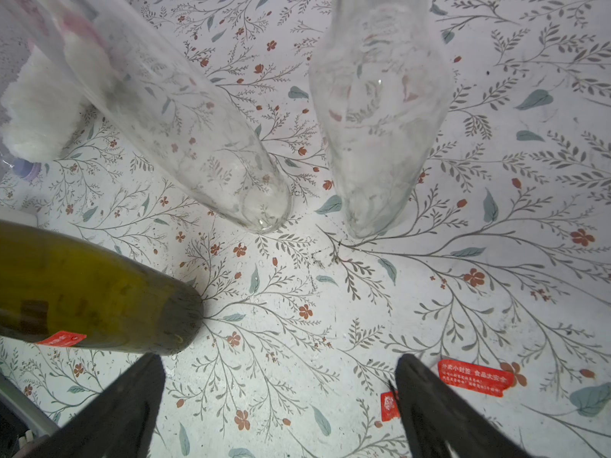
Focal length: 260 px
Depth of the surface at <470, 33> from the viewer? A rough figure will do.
I'd estimate 32 centimetres.
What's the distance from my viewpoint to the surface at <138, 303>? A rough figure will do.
It's roughly 21 centimetres from the lens.
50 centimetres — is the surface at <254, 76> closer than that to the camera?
yes
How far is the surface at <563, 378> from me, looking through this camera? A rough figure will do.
About 23 centimetres.
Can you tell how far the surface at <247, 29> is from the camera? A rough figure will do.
About 41 centimetres.
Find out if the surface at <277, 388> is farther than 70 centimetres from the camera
no
